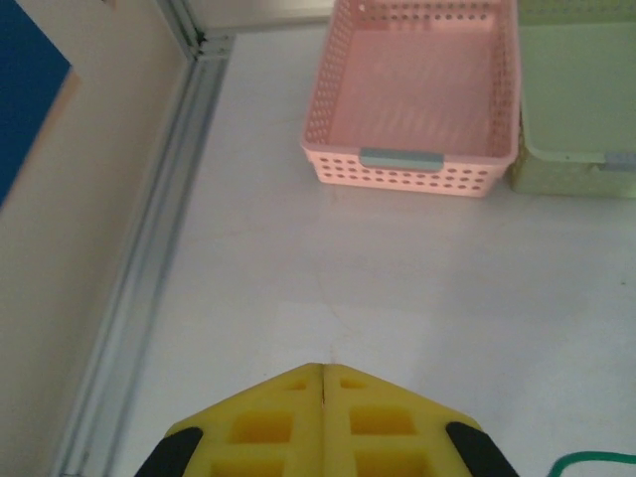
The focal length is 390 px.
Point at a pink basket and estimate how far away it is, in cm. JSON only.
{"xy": [413, 111], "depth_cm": 49.2}
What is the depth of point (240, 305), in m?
0.42
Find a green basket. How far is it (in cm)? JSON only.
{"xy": [566, 124], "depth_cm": 45.3}
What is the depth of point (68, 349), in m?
0.43
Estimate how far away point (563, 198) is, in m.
0.42
